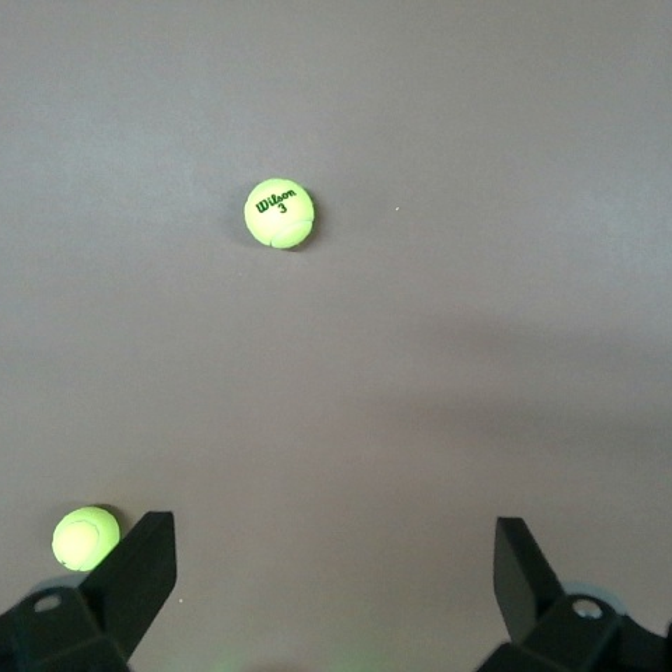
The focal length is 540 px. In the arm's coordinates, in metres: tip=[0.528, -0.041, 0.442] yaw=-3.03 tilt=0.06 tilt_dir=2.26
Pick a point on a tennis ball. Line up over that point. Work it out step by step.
Tennis ball: pixel (279, 213)
Going straight down, the gripper lands at: (348, 344)
Offset right in the picture ~ -0.063 m
Offset up in the picture ~ 0.137 m
Picture right, in the arm's axes = (cos(yaw), sin(yaw)) = (cos(-3.03), sin(-3.03)) = (-0.994, -0.111)
Picture up, in the arm's axes = (-sin(yaw), cos(yaw)) = (0.111, -0.994)
Move = offset right * picture right + offset up * picture up = -0.063 * (-0.994, -0.111) + 0.137 * (0.111, -0.994) = (0.078, -0.129) m
Goal = tip + move = (0.528, -0.041) + (0.078, -0.129) = (0.606, -0.170) m
Distance to move = sqrt(0.078**2 + (-0.129)**2) = 0.151 m
Lined up before the move (within 0.02 m)? 0.151 >= 0.02, so no
